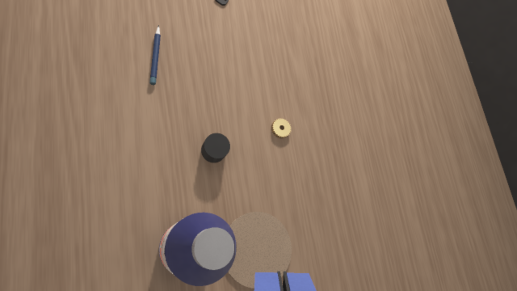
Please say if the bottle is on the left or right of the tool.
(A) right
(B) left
(B) left
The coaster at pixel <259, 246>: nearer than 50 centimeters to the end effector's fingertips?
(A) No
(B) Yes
(B) Yes
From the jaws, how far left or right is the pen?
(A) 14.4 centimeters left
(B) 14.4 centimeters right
(A) 14.4 centimeters left
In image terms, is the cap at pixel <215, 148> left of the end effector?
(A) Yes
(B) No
(A) Yes
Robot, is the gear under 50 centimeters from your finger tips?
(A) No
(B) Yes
(B) Yes
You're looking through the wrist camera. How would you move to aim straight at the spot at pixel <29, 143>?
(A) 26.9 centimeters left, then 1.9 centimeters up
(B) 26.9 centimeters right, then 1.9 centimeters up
(A) 26.9 centimeters left, then 1.9 centimeters up
